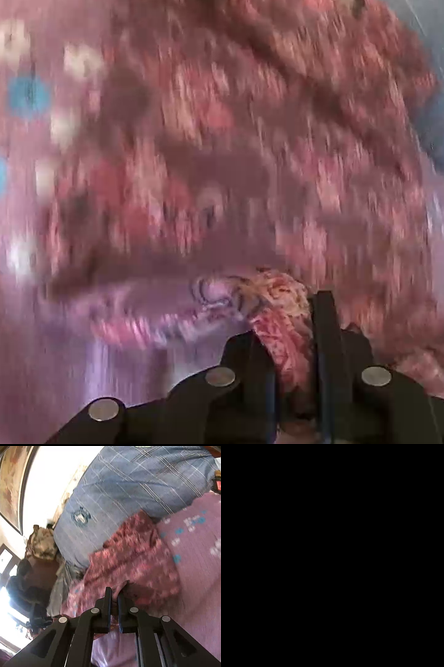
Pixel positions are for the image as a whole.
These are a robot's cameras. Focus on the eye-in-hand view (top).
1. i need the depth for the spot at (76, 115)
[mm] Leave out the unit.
172
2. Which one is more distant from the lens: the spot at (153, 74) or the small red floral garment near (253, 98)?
small red floral garment near (253, 98)
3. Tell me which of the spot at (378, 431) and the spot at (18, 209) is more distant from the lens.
spot at (18, 209)
